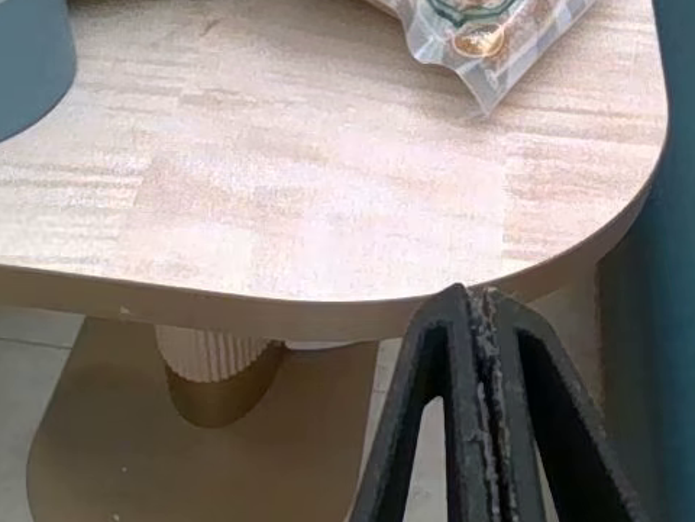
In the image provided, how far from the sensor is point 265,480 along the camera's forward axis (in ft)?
3.472

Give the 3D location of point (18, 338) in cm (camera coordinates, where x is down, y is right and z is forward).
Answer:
(10.2, -42.7, 121.8)

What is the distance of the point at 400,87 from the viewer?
0.391 metres

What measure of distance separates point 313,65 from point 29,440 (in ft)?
2.783

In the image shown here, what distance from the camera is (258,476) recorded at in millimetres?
1062

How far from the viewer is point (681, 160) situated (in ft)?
2.864

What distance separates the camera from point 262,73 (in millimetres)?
395

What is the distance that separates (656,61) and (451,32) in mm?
103

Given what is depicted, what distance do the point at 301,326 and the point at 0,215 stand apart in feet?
0.364

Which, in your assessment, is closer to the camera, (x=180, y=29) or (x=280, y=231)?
(x=280, y=231)

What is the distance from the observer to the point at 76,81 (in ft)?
1.265

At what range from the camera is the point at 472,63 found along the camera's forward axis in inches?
14.43

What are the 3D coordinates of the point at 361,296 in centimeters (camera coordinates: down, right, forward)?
(1.2, 0.4, 30.5)

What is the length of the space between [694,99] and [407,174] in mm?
688

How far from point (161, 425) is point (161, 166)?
812mm

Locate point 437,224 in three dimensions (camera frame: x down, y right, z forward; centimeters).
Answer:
(-1.3, 3.2, 33.1)

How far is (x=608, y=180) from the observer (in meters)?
0.355

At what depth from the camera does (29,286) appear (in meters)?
0.312

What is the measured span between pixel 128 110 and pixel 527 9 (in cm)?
16.4

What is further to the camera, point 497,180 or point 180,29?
point 180,29
